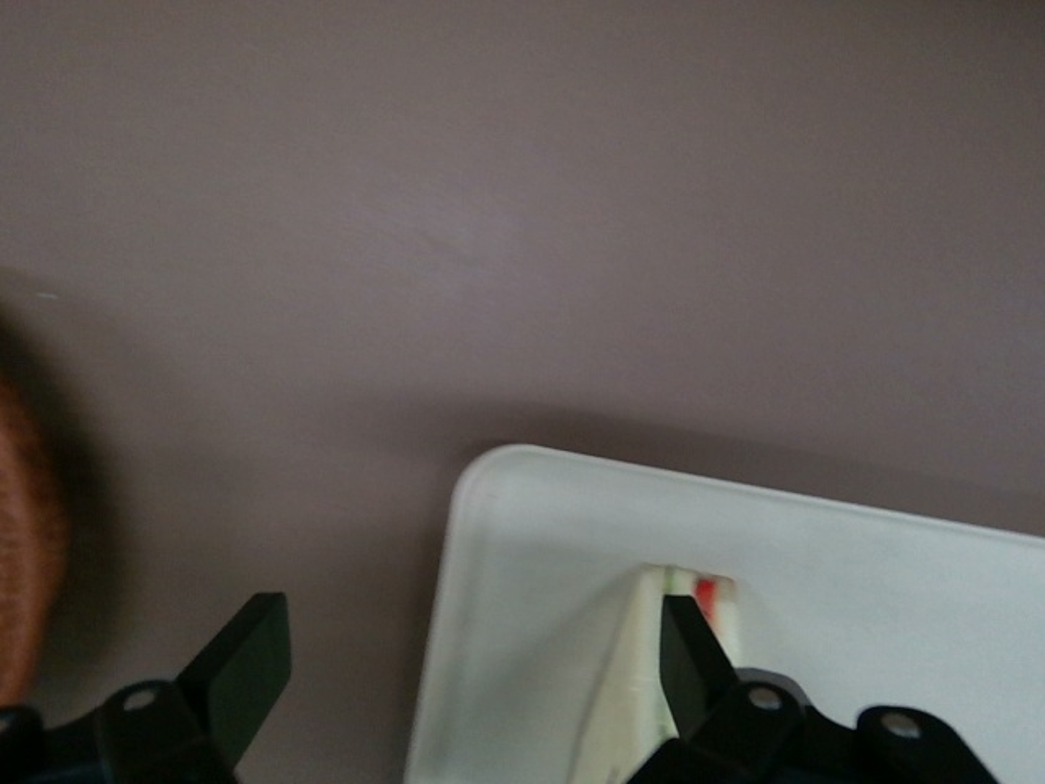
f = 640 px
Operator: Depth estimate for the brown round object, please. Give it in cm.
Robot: 26.7cm.
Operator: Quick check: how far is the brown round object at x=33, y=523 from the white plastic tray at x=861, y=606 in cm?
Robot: 39.6cm.
